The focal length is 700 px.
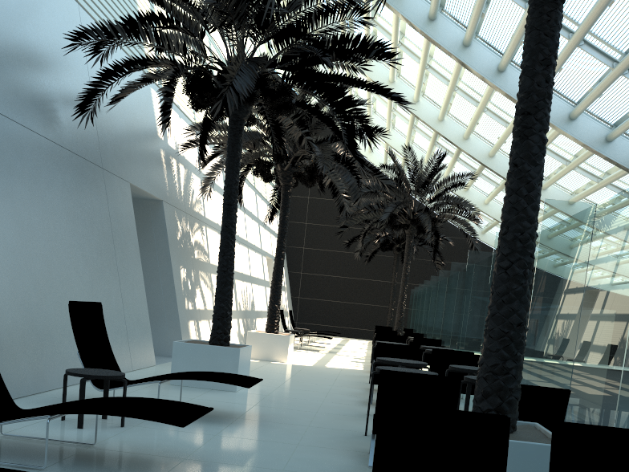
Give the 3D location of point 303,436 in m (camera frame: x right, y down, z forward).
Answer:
(-0.12, 2.06, 7.08)

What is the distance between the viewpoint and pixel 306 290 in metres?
35.4

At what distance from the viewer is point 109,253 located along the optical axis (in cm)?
1141

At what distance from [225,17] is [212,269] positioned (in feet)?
30.9

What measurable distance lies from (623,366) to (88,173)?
8923 millimetres

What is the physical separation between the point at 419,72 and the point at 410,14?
3.57m

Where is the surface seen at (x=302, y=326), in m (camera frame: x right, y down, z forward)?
(-0.64, 4.49, 35.24)

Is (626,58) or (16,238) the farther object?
(626,58)

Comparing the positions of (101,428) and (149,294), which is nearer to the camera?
(101,428)

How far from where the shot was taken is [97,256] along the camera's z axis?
1087 centimetres

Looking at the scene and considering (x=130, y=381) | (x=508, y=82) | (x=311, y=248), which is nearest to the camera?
(x=130, y=381)

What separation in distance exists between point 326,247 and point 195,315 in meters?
19.8

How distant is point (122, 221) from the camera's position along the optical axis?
1229 centimetres

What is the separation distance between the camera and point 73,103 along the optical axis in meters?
11.1

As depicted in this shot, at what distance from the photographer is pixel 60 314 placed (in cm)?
922

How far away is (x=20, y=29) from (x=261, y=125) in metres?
6.95

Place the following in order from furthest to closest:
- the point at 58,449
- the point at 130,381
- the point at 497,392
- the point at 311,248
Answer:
1. the point at 311,248
2. the point at 130,381
3. the point at 58,449
4. the point at 497,392

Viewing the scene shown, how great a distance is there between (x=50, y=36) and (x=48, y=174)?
2.19 metres

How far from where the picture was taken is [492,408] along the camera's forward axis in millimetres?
4668

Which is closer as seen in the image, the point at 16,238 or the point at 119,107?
the point at 16,238

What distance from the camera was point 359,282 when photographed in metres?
35.2

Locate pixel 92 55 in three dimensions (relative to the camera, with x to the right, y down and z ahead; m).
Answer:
(-3.24, -2.55, 11.15)

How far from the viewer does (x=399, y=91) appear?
23.1 metres
